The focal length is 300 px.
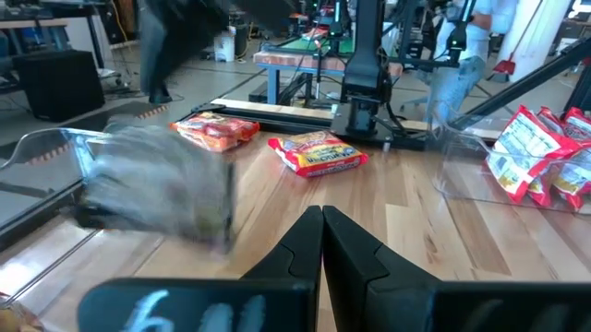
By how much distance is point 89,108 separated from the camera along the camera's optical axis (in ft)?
10.182

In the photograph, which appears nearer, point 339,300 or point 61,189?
point 339,300

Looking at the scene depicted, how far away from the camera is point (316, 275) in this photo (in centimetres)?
6.0

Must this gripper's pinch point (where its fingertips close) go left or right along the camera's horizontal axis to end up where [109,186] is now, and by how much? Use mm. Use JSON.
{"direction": "left", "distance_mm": 162}

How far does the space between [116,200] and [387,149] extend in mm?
479

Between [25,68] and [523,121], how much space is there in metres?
3.608

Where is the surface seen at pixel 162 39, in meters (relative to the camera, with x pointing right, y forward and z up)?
(-0.094, 0.205, 0.089)

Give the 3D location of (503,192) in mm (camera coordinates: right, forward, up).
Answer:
(307, 441, -35)

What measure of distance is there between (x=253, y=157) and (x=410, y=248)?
12.07 inches

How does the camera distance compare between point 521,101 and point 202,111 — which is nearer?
point 521,101

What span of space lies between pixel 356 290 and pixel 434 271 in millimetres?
302

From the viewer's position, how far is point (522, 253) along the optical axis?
353 millimetres

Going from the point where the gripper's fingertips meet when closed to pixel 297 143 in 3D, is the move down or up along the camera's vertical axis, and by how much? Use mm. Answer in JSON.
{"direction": "up", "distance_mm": 63}

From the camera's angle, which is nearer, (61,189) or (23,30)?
(61,189)

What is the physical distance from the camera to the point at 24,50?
3029mm

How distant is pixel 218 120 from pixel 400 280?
57.8cm

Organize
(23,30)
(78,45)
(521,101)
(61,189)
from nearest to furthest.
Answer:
(61,189)
(521,101)
(23,30)
(78,45)

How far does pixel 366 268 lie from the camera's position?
6.3 centimetres

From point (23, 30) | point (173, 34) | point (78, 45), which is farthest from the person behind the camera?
point (78, 45)

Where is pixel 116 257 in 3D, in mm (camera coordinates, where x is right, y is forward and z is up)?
(-195, 320, -96)

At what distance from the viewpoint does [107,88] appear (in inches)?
145.46

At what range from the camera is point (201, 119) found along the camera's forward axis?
58.9cm

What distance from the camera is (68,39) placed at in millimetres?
3561

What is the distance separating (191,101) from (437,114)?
3.526 metres

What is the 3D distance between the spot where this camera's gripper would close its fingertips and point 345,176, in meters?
0.392

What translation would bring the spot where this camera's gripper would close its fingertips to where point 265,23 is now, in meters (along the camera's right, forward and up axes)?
(-0.028, 0.058, 0.101)

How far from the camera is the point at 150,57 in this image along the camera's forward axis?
0.212 meters
